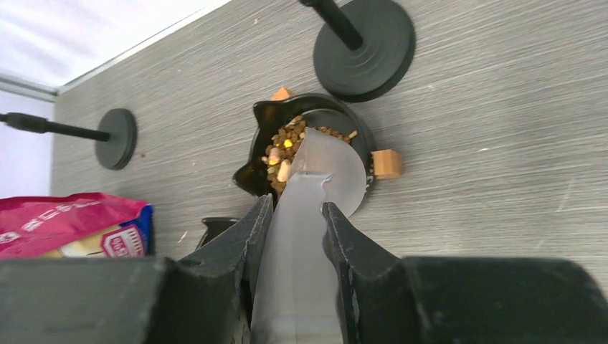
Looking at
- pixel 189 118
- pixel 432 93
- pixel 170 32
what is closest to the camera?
pixel 432 93

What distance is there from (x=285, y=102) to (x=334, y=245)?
0.770ft

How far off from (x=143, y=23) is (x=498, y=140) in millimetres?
547

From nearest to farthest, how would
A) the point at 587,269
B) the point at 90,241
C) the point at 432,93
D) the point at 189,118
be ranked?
the point at 587,269, the point at 432,93, the point at 90,241, the point at 189,118

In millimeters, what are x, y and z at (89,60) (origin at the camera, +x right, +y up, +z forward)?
(-429, 224, 610)

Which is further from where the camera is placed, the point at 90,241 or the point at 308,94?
the point at 90,241

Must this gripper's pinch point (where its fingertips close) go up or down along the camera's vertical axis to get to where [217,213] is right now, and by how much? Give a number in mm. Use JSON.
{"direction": "down", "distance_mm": 37}

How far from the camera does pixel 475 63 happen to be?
275mm

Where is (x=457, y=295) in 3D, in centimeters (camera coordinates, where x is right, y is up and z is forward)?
(1.6, -1.3, 3.2)

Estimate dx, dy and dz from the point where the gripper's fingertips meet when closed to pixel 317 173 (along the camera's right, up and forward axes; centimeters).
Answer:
(0.9, 1.7, 2.1)

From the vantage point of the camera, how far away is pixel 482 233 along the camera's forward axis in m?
0.26

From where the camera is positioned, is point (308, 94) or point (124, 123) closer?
point (308, 94)

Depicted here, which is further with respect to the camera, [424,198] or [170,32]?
[170,32]

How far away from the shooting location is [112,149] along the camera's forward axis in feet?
1.74

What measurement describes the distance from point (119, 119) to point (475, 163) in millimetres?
541

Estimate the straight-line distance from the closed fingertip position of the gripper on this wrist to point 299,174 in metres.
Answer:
0.02

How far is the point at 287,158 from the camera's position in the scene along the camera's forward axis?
0.32 metres

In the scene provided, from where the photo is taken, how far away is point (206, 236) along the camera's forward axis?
0.34 meters

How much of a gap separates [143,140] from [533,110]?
52.6cm

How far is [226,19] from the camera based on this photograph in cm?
44.0

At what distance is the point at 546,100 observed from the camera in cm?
24.7

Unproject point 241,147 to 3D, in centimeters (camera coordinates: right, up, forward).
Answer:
(-8.3, 3.3, 40.2)

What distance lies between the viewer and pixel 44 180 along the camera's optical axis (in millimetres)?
685

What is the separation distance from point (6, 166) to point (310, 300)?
85.8 centimetres

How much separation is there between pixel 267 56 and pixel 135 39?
30.9 cm

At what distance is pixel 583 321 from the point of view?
0.03 m

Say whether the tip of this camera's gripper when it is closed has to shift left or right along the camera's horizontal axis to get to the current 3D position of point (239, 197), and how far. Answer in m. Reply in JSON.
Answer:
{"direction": "left", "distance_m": 0.082}
